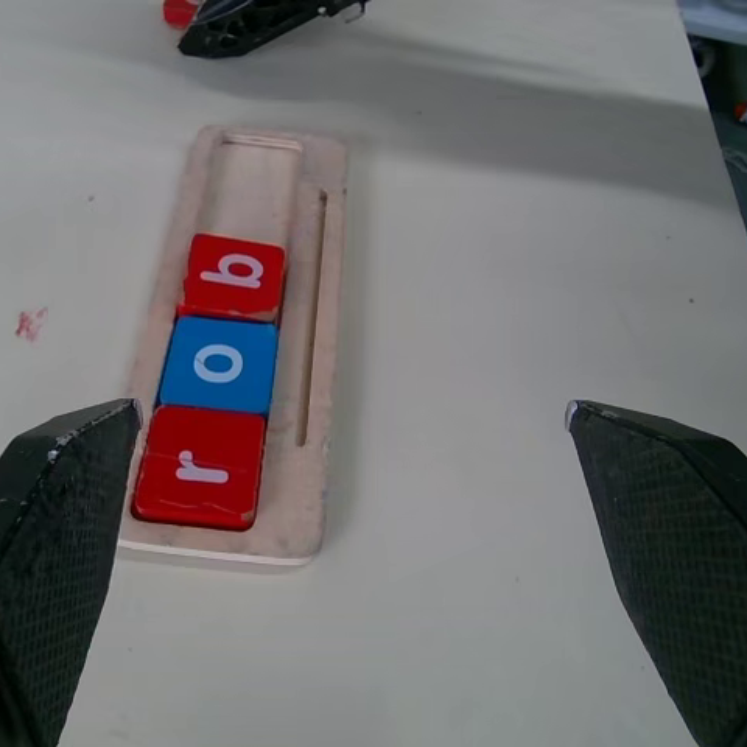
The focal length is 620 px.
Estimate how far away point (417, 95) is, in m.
0.27
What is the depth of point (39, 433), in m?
0.08
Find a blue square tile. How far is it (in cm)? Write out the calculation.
Pixel: (220, 361)
Opposite edges: (167, 359), (274, 370)
Size in the image = √((274 − 167)² + (370 − 359)²) = 108 px
Actual size ≈ 3.1 cm
Depth = focal length × actual size / size in the image = 620 × 3.1 / 108 = 17.8 cm
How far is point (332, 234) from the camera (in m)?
0.21
